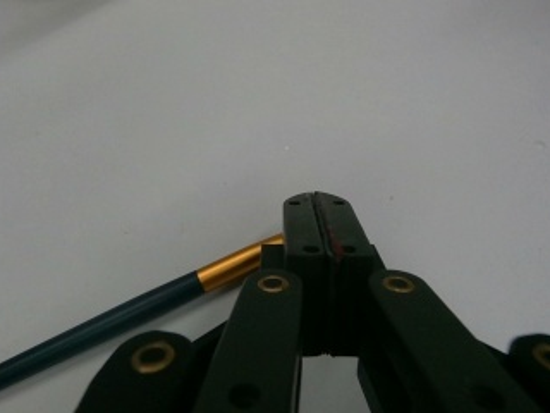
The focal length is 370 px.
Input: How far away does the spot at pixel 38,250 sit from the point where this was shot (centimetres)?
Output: Somewhere near 12.3 centimetres.
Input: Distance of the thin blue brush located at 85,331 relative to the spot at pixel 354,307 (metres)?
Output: Roughly 0.080 metres in a straight line.
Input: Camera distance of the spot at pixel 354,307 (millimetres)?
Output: About 77 millimetres from the camera.
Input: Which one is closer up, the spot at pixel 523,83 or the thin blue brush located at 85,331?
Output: That's the thin blue brush located at 85,331.
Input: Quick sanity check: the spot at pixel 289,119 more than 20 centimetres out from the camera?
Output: no
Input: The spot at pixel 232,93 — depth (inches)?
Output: It's roughly 6.2 inches from the lens.
